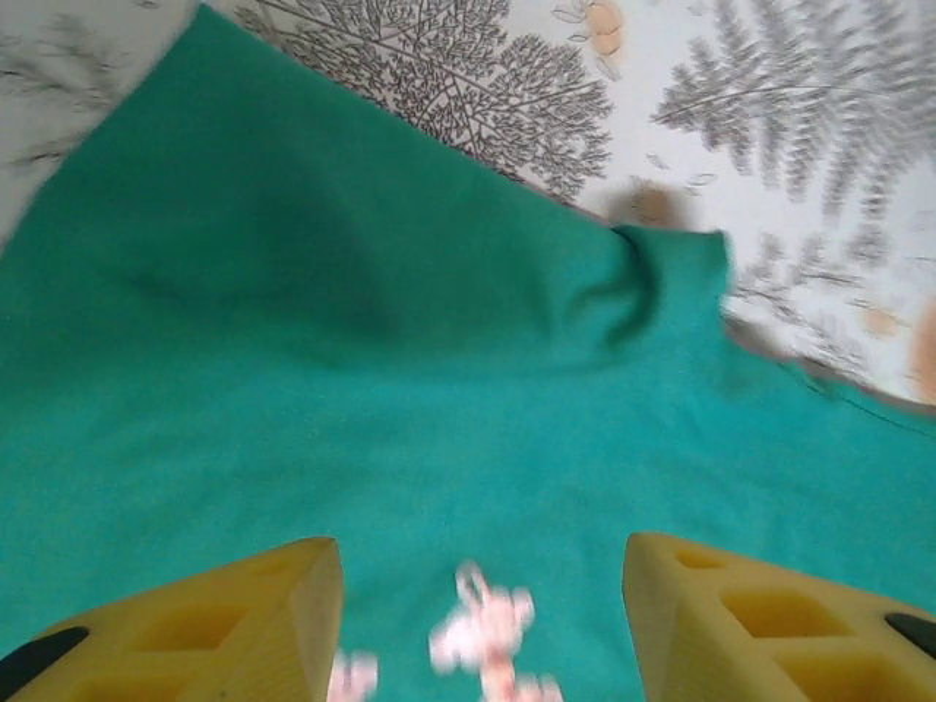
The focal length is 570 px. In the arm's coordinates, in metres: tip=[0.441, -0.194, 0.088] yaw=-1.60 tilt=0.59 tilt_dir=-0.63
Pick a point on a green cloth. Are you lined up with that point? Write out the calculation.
Green cloth: pixel (366, 366)
Spot straight below the gripper: (398, 485)
Offset right in the image ~ -0.008 m
Offset up in the image ~ 0.033 m
Image right, in the arm's axes = (cos(yaw), sin(yaw)) = (cos(-1.60), sin(-1.60)) = (-0.029, -1.000)
Image up, in the arm's axes = (-sin(yaw), cos(yaw)) = (1.000, -0.029)
Move = offset right * image right + offset up * image up = -0.008 * (-0.029, -1.000) + 0.033 * (1.000, -0.029) = (0.033, 0.007) m
New position = tip + move = (0.441, -0.194) + (0.033, 0.007) = (0.474, -0.187) m
Distance to move = sqrt(0.033**2 + 0.007**2) = 0.034 m
Lined up (within 0.02 m)? 0.034 >= 0.02, so no
